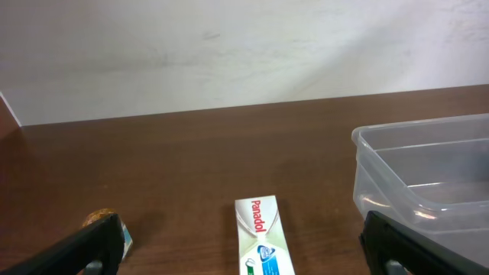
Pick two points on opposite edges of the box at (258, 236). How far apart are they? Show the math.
True size ≈ 4.6 cm
Opposite edges: (239, 238), (284, 235)
Apparent size = √((284 − 239)² + (238 − 235)²) = 45 px
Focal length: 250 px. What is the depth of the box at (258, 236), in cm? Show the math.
Distance = focal length × true size / apparent size = 250 × 4.6 / 45 = 25.6 cm
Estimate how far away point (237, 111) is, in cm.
59.1
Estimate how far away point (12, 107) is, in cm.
58.3
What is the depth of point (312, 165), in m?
0.395
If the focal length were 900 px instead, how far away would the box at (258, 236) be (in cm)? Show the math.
Distance = focal length × true size / apparent size = 900 × 4.6 / 45 = 92.0 cm
